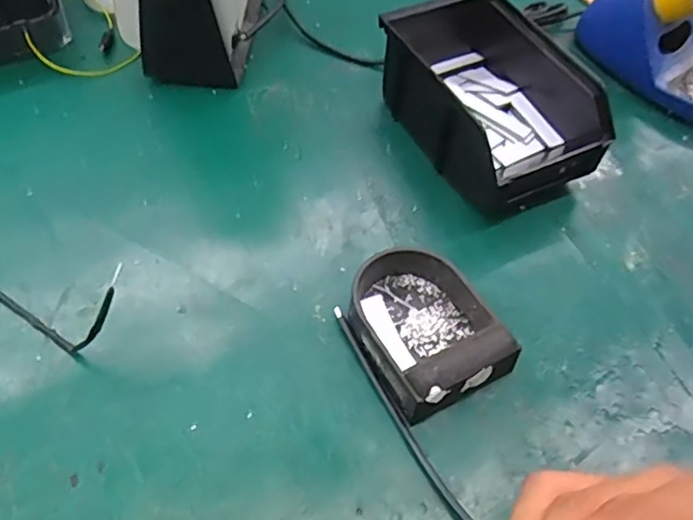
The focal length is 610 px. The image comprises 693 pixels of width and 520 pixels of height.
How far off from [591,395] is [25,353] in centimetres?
35.6

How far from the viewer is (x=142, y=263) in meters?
0.422

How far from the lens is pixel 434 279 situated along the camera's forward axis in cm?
41.6

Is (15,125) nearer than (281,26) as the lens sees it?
Yes

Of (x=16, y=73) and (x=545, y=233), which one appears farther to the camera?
(x=16, y=73)

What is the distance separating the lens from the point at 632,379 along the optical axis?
39.0 cm

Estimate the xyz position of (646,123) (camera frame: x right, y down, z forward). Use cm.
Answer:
(25.4, -11.6, 53.7)

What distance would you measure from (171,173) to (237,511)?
0.853 ft

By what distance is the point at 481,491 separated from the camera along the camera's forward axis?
0.344 meters

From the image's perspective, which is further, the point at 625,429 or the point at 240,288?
the point at 240,288

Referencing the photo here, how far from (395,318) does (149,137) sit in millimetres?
251

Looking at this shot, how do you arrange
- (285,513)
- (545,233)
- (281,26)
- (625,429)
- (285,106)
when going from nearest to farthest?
(285,513) < (625,429) < (545,233) < (285,106) < (281,26)

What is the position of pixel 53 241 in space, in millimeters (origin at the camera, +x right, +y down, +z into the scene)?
(-212, -13, 429)

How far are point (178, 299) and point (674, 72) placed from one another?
0.445 meters

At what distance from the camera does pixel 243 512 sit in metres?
0.327

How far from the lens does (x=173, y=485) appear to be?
33.3 centimetres

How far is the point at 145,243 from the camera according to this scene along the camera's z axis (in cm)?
43.2

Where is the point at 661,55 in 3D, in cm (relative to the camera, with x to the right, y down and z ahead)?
(25.9, -16.8, 52.2)

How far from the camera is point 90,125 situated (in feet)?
1.612

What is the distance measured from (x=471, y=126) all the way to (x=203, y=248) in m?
0.203

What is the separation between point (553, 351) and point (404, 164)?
0.600 feet

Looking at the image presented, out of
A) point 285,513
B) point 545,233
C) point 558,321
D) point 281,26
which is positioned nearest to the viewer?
point 285,513

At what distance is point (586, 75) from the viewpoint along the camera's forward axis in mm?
443
